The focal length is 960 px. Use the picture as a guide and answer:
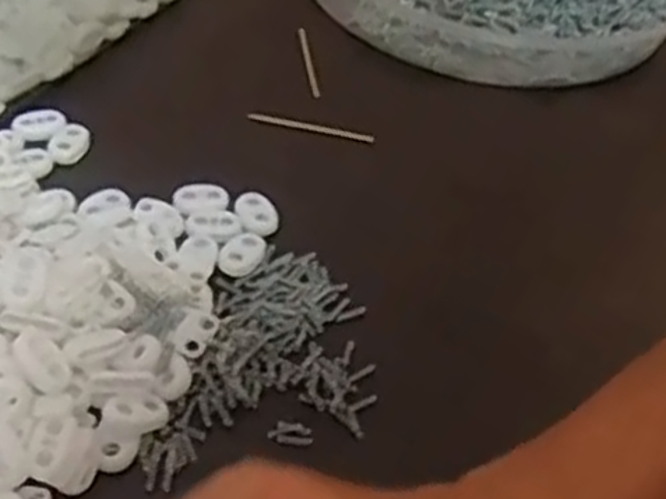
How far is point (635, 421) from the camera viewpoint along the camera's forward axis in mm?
238

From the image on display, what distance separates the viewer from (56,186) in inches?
15.61

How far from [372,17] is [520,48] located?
0.254 ft

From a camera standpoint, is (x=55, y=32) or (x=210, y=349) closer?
(x=210, y=349)

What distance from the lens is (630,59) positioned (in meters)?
0.492

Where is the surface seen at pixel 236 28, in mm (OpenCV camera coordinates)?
(-50, -115, 509)

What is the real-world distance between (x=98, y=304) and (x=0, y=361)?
1.68 inches

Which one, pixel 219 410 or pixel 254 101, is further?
pixel 254 101

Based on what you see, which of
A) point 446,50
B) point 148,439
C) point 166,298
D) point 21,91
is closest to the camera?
point 148,439

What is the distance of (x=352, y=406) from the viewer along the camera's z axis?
333 mm

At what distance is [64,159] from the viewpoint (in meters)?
0.409

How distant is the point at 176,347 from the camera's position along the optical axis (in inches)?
12.92

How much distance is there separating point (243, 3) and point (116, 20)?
79mm

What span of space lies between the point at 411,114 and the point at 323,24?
88 millimetres

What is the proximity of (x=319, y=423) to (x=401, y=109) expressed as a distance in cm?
18.3

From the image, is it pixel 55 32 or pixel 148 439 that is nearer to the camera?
pixel 148 439

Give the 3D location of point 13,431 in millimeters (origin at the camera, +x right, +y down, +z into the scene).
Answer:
(-97, 55, 283)

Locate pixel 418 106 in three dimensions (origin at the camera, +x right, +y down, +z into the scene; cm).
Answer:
(4.0, -6.7, 45.8)

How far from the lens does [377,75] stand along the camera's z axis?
475 millimetres

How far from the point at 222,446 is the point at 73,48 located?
224 millimetres

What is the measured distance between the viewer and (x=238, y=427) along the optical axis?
322 mm

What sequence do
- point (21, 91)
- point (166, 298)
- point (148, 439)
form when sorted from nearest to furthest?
point (148, 439) → point (166, 298) → point (21, 91)

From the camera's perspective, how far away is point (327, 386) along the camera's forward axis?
0.335 m
